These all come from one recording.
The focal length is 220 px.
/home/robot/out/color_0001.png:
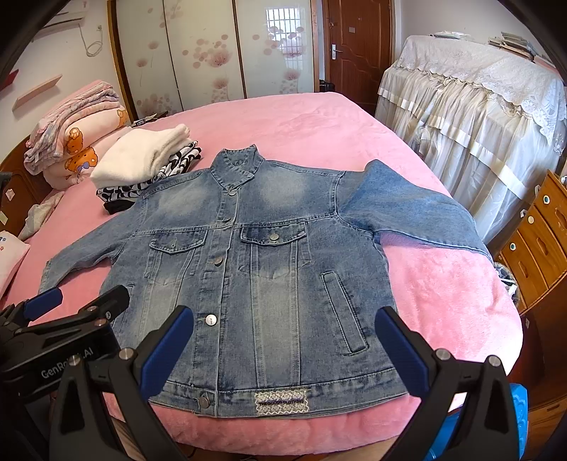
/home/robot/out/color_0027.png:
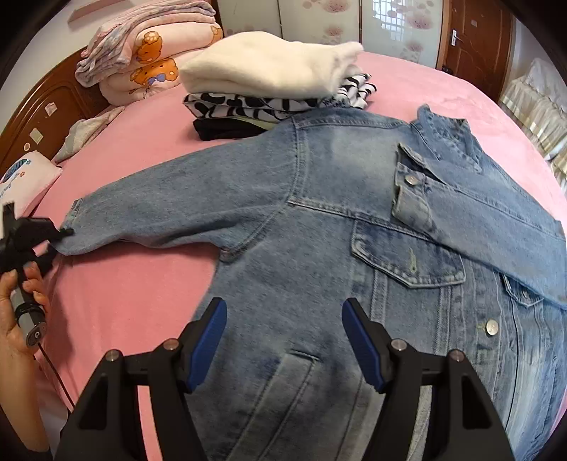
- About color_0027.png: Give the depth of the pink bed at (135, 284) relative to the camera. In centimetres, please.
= 19.2
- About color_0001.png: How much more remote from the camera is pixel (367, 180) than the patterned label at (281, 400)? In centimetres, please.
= 20.9
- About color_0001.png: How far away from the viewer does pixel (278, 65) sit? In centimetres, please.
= 156.0
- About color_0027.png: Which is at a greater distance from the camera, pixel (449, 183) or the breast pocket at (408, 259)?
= pixel (449, 183)
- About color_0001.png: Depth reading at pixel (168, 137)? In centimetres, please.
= 52.2
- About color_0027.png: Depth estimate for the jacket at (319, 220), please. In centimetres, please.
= 20.0
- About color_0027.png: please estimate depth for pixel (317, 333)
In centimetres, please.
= 15.2
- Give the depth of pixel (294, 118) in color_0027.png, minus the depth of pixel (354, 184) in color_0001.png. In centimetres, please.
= -18.2
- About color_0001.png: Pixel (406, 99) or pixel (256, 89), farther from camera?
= pixel (256, 89)
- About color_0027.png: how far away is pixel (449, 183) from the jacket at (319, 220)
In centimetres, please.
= 20.4
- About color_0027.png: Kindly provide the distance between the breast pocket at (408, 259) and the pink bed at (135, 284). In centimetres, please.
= 27.7
